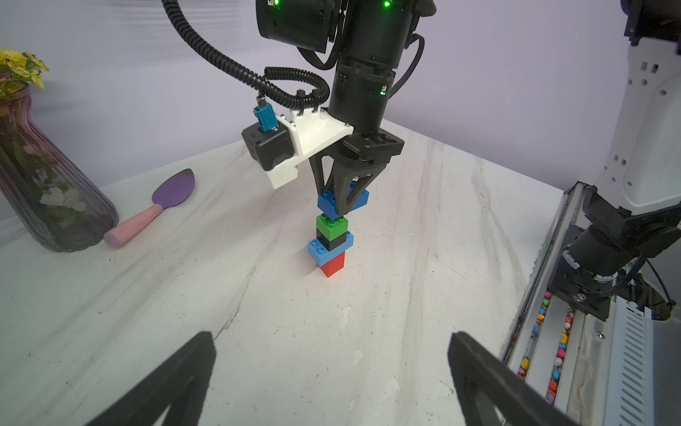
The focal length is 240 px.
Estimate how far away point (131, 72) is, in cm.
46.9
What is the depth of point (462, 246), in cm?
44.0
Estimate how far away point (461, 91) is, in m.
0.71
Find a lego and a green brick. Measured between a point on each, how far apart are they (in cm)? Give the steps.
Lego: pixel (322, 256), depth: about 33.6 cm
Green brick: pixel (332, 228), depth: about 30.9 cm
Offset in the image plane: about 4.1 cm
Depth offset = 33.6 - 30.9 = 2.7 cm
Distance = sqrt(offset in the image plane^2 + depth offset^2) = sqrt(4.1^2 + 2.7^2) = 4.9 cm
